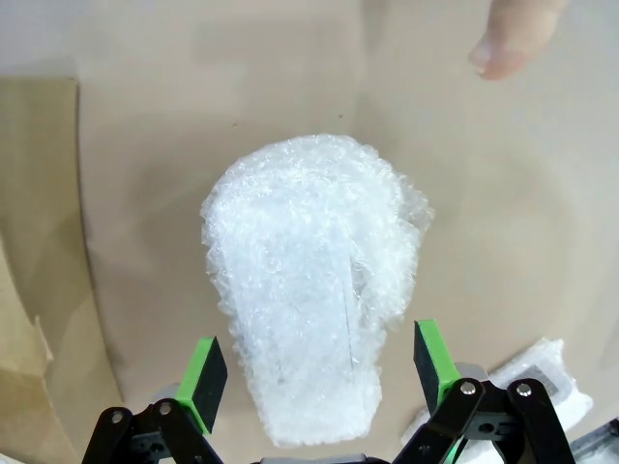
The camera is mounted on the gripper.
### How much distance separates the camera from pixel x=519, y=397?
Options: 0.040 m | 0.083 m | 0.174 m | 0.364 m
0.083 m

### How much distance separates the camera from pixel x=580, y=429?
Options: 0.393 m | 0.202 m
0.393 m

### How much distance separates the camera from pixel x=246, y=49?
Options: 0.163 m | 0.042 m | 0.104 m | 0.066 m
0.163 m

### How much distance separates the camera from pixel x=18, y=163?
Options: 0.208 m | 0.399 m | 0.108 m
0.108 m

